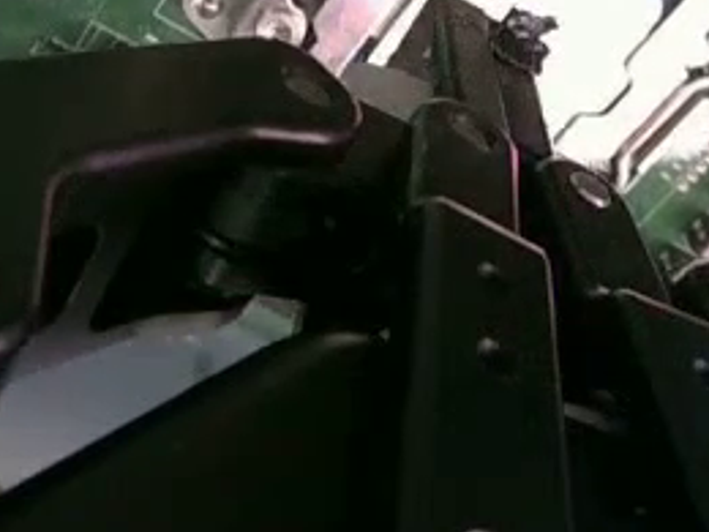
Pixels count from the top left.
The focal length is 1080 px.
Camera-to-spot at pixel (508,214) range?
Options: 5.5 centimetres | 11.0 centimetres
11.0 centimetres
Depth estimate for the spot at pixel (557,279), please.
Options: 11.0 centimetres | 19.2 centimetres
11.0 centimetres
How far away from the viewer does the spot at pixel (524,140) sit?
Options: 21.0 centimetres | 13.1 centimetres
13.1 centimetres
How far away does the spot at pixel (421,446) sit from the point where this was shot?
Options: 5.2 centimetres | 10.2 centimetres | 7.3 centimetres | 3.7 centimetres
7.3 centimetres
Which is nearer in depth, the spot at pixel (14,315) or the spot at pixel (669,167)?
Options: the spot at pixel (14,315) | the spot at pixel (669,167)
the spot at pixel (14,315)
Depth estimate for the spot at pixel (680,290), please.
Options: 5.2 centimetres | 3.4 centimetres | 7.9 centimetres | 11.9 centimetres
11.9 centimetres
